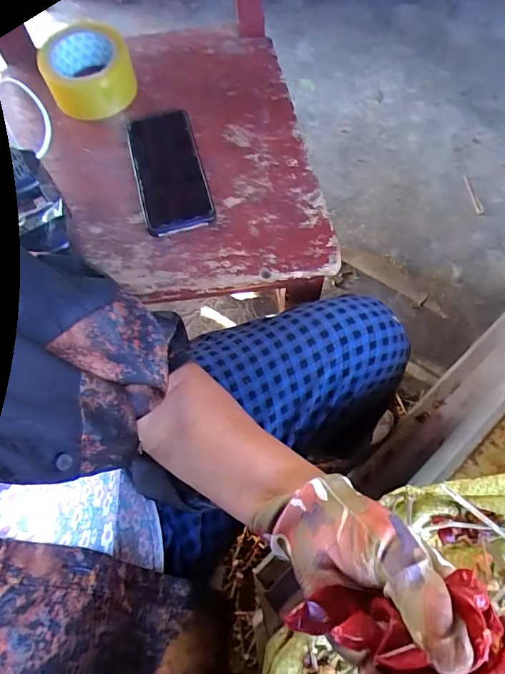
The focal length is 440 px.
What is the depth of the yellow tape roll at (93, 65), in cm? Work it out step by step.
Edge pixels: (66, 27), (113, 116)
Real span ≈ 12.0 cm
Apparent span = sqrt((113 - 66)^2 + (116 - 27)^2) = 101 px
Distance from the camera = focal length * real span / apparent span = 440 * 12.0 / 101 = 52.3 cm
